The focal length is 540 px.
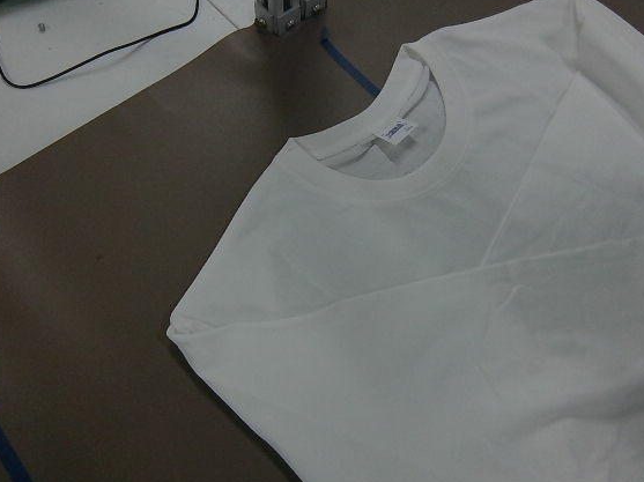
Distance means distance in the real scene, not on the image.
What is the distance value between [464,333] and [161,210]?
0.255 meters

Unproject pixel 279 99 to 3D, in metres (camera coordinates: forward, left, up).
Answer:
(0.484, 0.038, 0.127)

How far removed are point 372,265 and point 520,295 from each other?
115mm

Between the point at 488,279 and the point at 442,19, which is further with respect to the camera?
the point at 442,19

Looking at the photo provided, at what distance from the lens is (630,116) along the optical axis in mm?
490

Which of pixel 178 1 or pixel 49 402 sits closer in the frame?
pixel 49 402

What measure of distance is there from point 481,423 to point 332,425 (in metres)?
0.102

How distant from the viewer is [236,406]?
37.1cm

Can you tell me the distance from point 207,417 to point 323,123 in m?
0.262

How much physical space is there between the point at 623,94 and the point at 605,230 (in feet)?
0.496

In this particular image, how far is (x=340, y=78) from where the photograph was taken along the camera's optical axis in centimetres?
49.7

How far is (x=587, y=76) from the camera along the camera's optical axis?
0.509 meters

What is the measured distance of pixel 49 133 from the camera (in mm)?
587

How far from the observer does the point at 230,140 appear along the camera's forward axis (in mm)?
464

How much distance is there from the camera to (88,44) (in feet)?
2.108

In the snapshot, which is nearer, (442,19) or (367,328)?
(367,328)

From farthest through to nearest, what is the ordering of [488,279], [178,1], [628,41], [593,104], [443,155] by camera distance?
[178,1] → [628,41] → [593,104] → [443,155] → [488,279]

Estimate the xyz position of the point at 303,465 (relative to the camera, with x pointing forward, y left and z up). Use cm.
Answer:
(35.6, 1.2, -14.8)

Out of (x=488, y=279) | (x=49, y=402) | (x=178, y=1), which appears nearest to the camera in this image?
(x=49, y=402)

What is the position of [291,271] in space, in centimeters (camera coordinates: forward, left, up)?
(41.5, 2.3, -2.3)

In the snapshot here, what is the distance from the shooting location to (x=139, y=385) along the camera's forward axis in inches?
14.74

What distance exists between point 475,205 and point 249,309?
20.3 cm

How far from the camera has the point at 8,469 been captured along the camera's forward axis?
348mm
